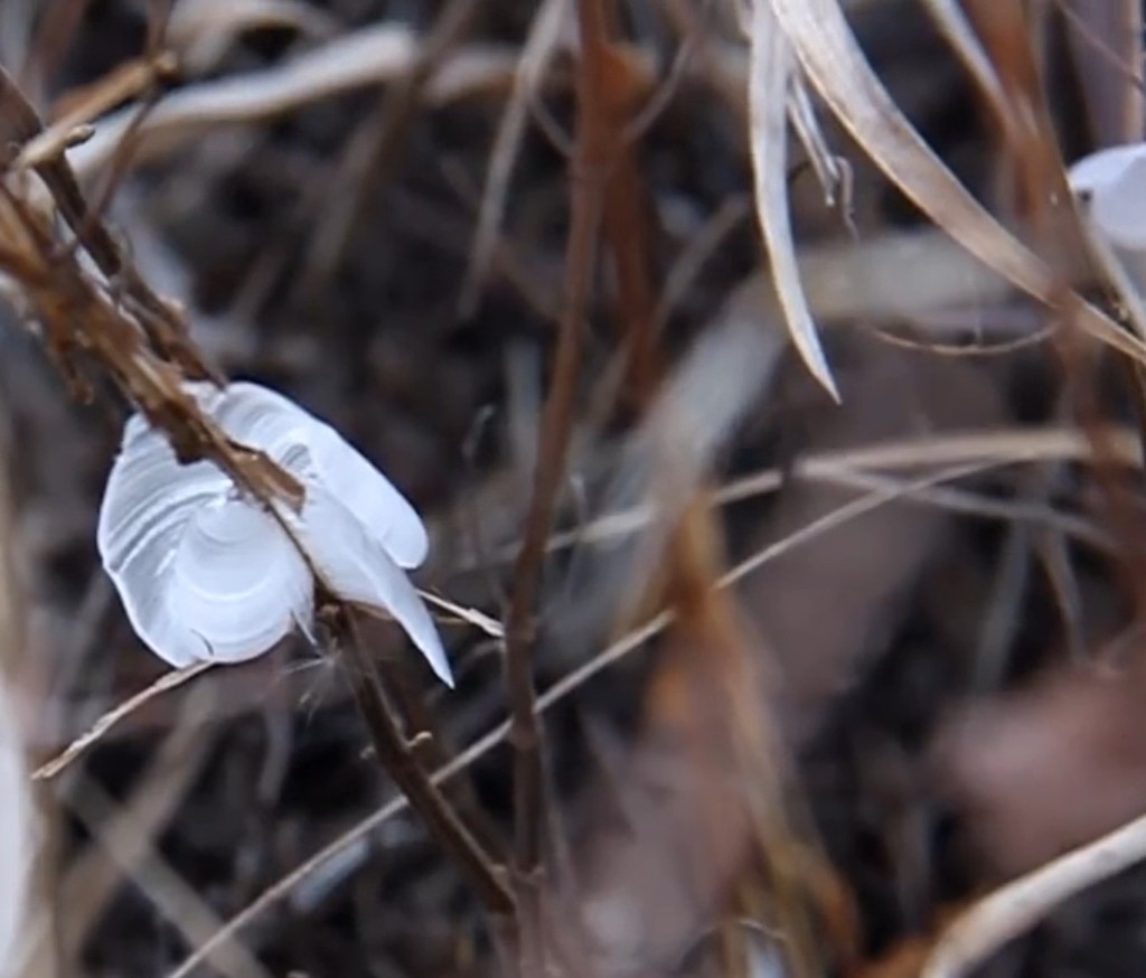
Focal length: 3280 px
I need the width of the ice crystal ribbon at (242, 547).
(A) 20mm (B) 40mm
=> (B)
Looking at this photo, what's the depth of the ice crystal ribbon at (242, 547)?
(A) 402mm (B) 801mm (C) 1596mm (D) 3180mm
=> (A)
